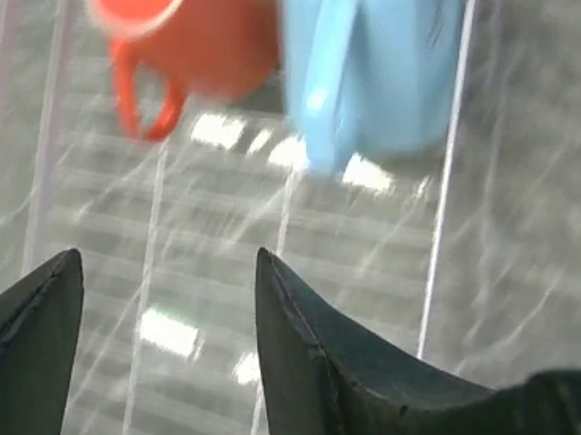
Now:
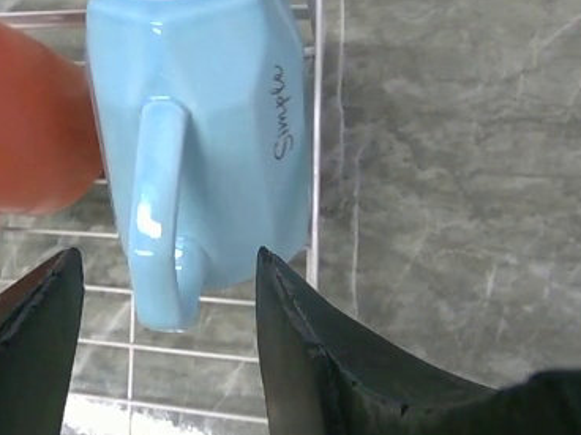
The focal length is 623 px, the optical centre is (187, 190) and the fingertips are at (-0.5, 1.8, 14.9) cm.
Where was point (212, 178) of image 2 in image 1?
[374, 56]
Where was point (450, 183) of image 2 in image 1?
out of view
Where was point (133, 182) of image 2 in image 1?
[310, 50]
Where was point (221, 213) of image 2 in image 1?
[378, 88]
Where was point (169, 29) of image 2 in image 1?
out of view
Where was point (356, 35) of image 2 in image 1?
out of view
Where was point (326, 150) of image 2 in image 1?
[475, 66]
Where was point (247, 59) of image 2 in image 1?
out of view
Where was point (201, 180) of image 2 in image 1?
[365, 56]
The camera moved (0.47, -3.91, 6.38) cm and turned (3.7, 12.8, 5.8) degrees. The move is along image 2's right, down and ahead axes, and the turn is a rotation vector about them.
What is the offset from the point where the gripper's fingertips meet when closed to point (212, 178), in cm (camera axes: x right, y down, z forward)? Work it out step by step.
Same point in image 1: (374, 56)
Lens distortion: small
Without the rotation = (374, 56) rotated by (-3.7, -12.8, -5.8) degrees = (217, 91)
Shift in y = 91 - 178 = -87 px
Pixels from centre = 91 - 190 = -99 px
Depth = (focal length · move down - pixels from centre · move ahead) / shift = (623 · (-3.91) - (-99) · 6.38) / (-87) = (-2435.93 - (-631.62)) / (-87) = -1804.31 / (-87) = 20.7 cm
Right of the camera = (x - centre x) · depth / focal length = (212 - 187) · 20.7 / 623 = 0.8 cm
Down from the camera = (y - centre y) · depth / focal length = (178 - 190) · 20.7 / 623 = -0.4 cm
From the fingertips = (right, down, depth) - fingertips = (0.8, -0.4, 20.7) - (-0.5, 1.8, 14.9) = (1.3, -2.2, 5.8) cm
If I closed now, would that point be between the fingertips? no
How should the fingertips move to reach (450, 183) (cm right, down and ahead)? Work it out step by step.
Same point in image 1: out of view, so can't triangulate
Estimated depth ≈ 30.8 cm
Right of the camera = (x - centre x) · depth / focal length = (450 - 187) · 30.8 / 623 = 13.0 cm
Down from the camera = (y - centre y) · depth / focal length = (183 - 190) · 30.8 / 623 = -0.3 cm
From the fingertips = (right, down, depth) - fingertips = (13.0, -0.3, 30.8) - (-0.5, 1.8, 14.9) = (13.5, -2.1, 15.9) cm
If I closed now, would that point be between the fingertips? no
